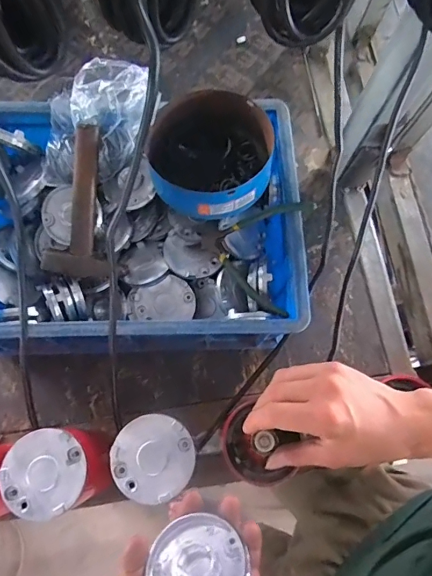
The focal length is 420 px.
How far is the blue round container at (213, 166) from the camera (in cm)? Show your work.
Edge pixels: (210, 89), (210, 220)
Physical size ≈ 15.4 cm
Apparent size = 220 - 89 = 131 px
Distance from the camera = focal length * physical size / apparent size = 420 * 15.4 / 131 = 49.4 cm
